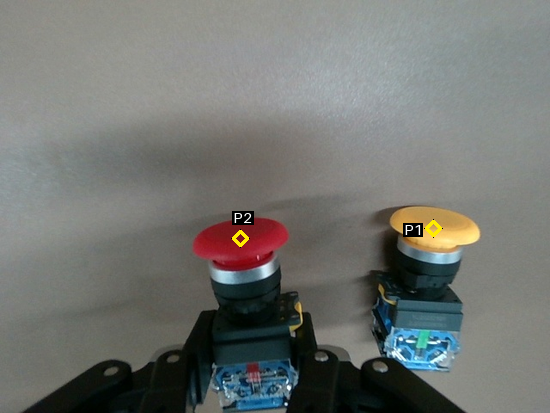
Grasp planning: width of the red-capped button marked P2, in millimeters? 37 mm
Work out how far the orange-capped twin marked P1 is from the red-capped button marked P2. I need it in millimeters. 86 mm
